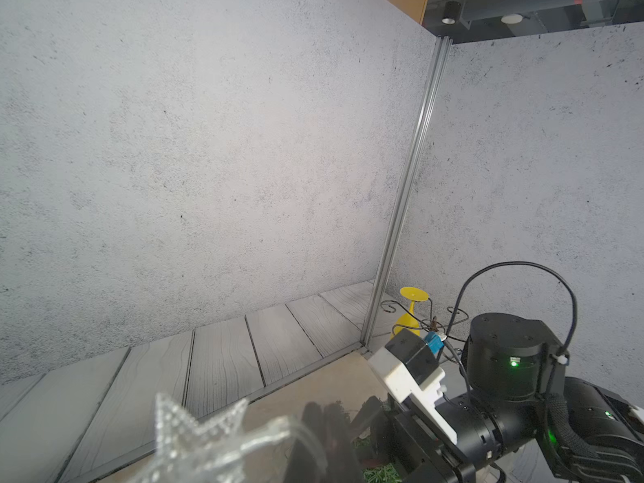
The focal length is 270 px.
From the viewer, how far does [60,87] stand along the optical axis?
0.348 m

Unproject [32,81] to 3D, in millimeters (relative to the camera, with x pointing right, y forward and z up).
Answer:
(-352, 332, 181)

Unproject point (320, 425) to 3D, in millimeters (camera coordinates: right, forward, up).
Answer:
(-1, 81, -53)

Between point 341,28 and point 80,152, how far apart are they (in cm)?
51.5

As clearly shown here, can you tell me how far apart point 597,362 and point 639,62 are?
1.815 ft

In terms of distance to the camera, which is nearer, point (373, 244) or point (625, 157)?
point (625, 157)

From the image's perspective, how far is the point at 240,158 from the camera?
0.535 metres

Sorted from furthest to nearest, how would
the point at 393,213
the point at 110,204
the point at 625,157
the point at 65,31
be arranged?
the point at 393,213, the point at 625,157, the point at 110,204, the point at 65,31

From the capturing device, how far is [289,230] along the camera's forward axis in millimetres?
674

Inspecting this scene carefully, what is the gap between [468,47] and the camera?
0.735m

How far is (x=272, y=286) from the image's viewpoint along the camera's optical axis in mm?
701

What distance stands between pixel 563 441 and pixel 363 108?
0.659m

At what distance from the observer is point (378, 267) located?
98.4cm

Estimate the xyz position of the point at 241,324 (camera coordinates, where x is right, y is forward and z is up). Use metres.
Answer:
(-0.205, 0.677, -0.199)

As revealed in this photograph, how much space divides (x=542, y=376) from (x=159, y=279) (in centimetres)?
57.0

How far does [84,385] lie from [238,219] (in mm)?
403

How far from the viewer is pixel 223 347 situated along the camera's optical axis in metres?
0.663

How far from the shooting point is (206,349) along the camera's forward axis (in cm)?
63.2

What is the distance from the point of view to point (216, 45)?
44.5cm

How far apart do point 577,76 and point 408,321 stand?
2.041 ft

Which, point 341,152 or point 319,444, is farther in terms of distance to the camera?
point 341,152

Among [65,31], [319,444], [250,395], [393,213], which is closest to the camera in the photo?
[319,444]

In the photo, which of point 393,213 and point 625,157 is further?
point 393,213
